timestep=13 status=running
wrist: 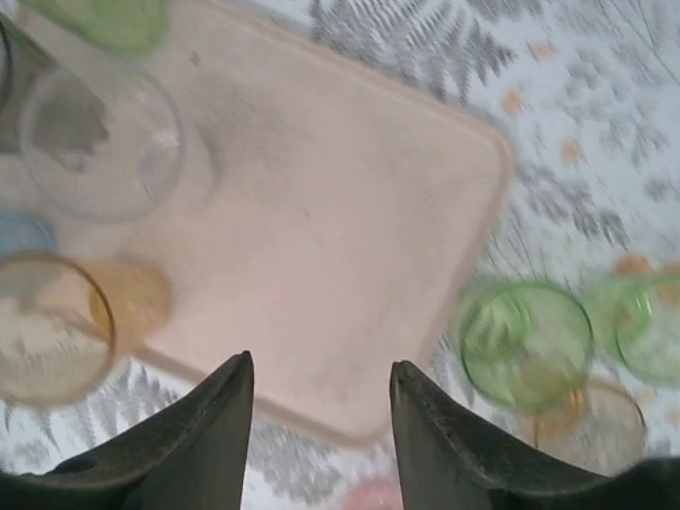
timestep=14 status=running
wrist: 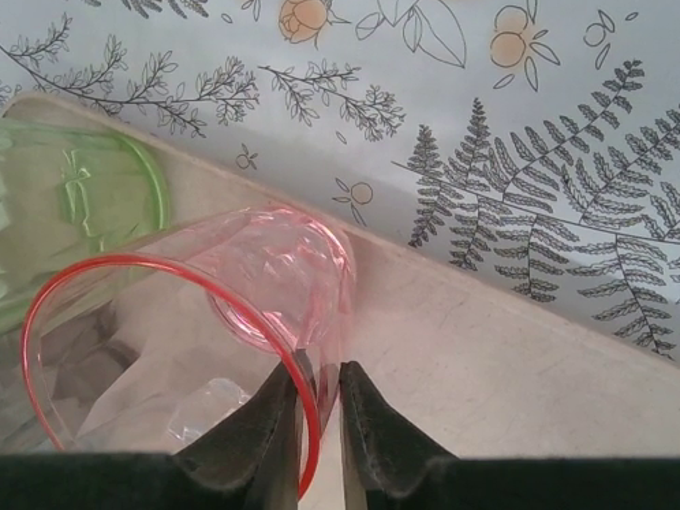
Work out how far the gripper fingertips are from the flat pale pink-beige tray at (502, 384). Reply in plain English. Around 3.2 inches to the flat pale pink-beige tray at (502, 384).
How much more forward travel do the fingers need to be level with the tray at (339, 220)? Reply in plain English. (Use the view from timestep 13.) The tray at (339, 220) is 9.0 inches ahead.
